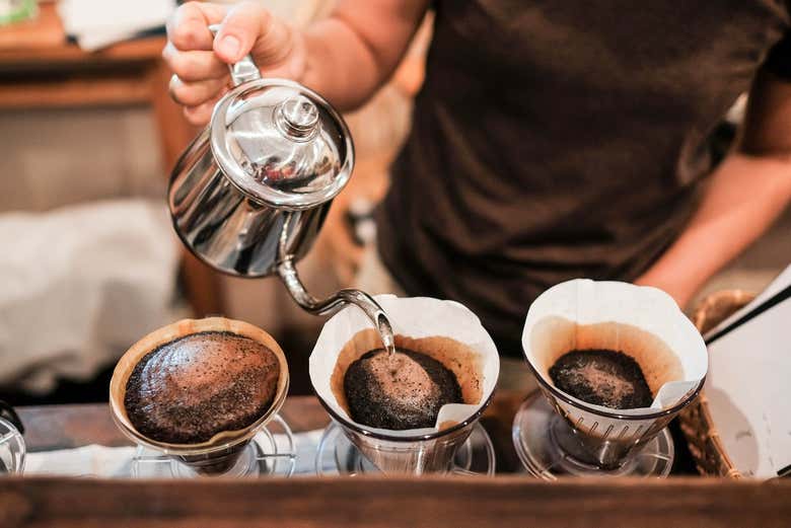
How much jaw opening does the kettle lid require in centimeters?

9.7 centimeters.

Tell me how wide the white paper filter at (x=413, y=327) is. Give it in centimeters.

11.9 centimeters.

